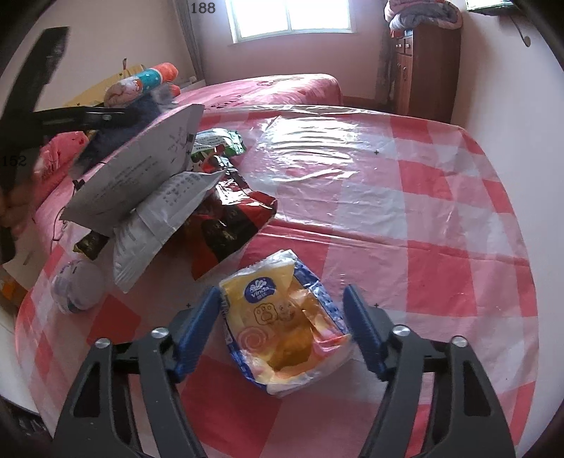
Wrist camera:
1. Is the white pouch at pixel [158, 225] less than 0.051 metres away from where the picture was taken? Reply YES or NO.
NO
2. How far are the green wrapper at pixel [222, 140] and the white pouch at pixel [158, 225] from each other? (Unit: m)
0.150 metres
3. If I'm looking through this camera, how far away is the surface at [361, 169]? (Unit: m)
0.199 metres
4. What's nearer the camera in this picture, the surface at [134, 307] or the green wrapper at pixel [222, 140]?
The surface at [134, 307]
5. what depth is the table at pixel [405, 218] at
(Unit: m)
0.154 metres
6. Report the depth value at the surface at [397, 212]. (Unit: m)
0.159 metres
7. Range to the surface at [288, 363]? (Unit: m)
0.093 metres
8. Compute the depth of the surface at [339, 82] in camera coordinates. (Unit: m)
1.929 metres
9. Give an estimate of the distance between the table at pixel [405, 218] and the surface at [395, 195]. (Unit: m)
0.028 metres
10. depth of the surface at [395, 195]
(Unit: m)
0.171 metres
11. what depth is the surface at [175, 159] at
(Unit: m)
0.161 metres
